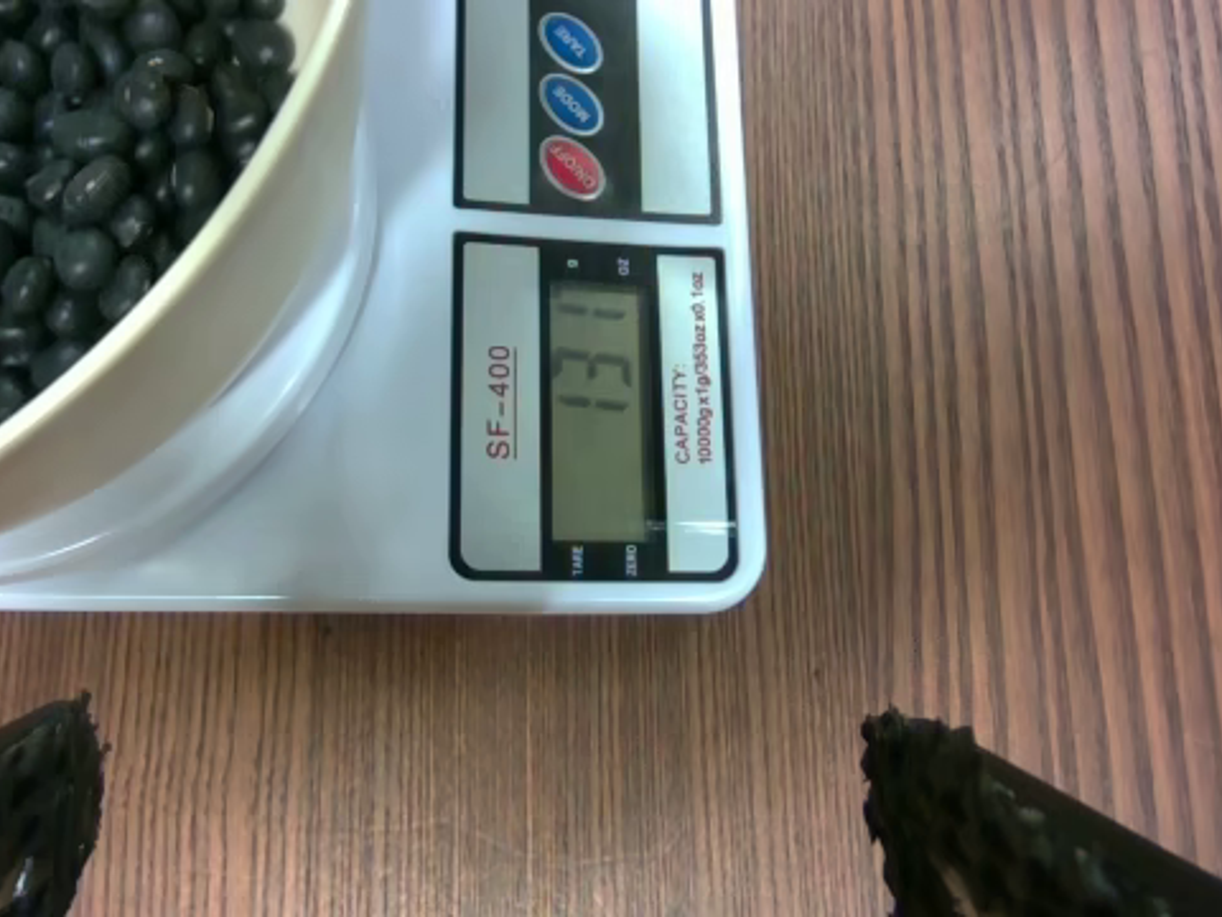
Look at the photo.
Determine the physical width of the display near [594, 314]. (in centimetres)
2 cm

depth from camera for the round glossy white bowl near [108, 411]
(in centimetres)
8 cm

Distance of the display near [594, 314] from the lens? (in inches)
6 in

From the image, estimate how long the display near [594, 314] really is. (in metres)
0.05 m

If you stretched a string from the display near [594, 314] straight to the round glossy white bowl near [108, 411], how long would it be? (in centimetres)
10 cm

